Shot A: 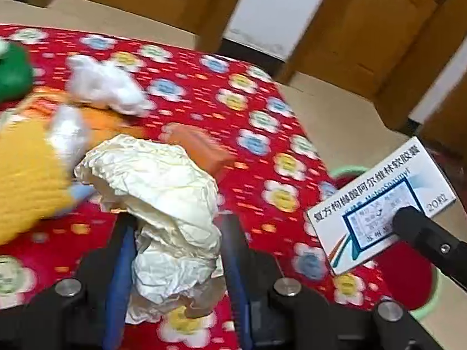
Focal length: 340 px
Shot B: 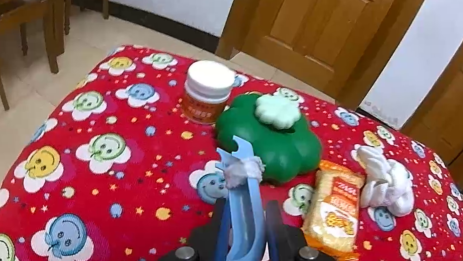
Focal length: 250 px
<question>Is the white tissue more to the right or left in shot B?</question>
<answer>right</answer>
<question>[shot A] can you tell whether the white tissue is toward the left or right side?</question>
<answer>left</answer>
